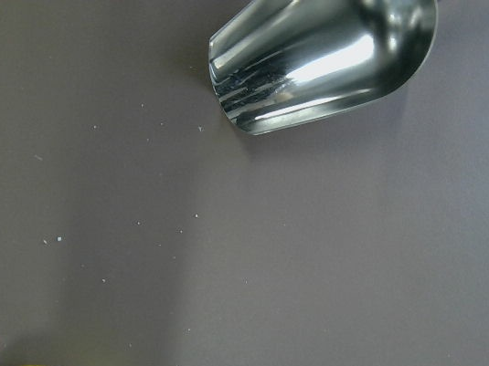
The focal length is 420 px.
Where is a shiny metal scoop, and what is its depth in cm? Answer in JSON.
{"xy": [321, 58], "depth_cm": 27.4}
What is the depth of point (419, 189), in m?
0.310
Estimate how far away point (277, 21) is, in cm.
27.0
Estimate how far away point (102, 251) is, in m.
0.314
